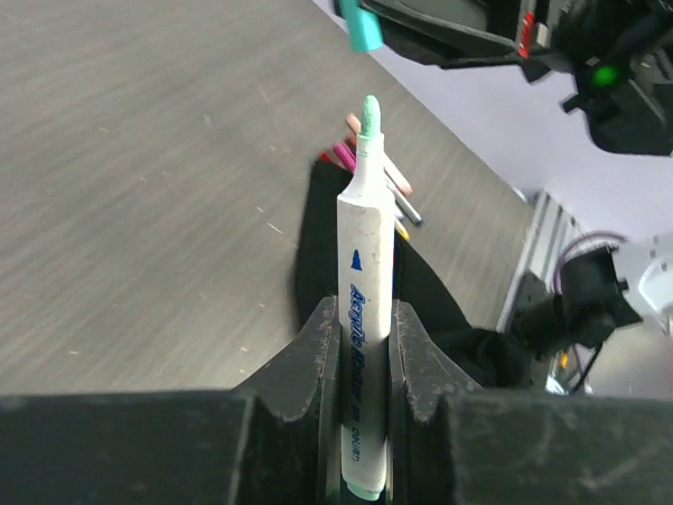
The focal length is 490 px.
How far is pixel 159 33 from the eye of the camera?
53.6 cm

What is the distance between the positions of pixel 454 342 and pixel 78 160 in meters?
0.365

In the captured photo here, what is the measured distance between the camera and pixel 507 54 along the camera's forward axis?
0.711ft

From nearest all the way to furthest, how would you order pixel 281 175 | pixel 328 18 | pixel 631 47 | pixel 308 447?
pixel 308 447, pixel 631 47, pixel 281 175, pixel 328 18

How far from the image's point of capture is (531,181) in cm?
78.5

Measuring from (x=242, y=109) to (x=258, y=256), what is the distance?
18.5 cm

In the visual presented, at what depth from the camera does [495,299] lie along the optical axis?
59.2cm

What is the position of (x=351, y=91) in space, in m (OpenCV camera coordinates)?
(0.021, -0.219, 0.660)

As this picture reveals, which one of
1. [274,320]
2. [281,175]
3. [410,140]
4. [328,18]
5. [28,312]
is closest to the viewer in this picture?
[28,312]

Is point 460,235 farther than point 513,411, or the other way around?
point 460,235

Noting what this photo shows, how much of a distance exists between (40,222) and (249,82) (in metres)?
0.285

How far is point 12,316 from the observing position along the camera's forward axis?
1.101 feet

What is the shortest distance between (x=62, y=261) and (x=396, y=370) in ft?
1.149

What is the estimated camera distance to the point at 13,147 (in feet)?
1.292

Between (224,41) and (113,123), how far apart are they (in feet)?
0.651

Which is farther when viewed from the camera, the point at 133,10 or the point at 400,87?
the point at 400,87

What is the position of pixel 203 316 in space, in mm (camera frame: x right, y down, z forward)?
(-107, 52, 399)

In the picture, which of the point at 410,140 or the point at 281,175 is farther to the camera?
the point at 410,140

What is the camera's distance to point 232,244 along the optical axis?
44.6 centimetres

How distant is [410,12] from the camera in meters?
0.185

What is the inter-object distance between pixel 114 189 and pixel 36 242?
76 millimetres

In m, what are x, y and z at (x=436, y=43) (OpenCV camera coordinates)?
(0.047, -0.098, 0.223)

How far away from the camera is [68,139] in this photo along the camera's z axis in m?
0.420
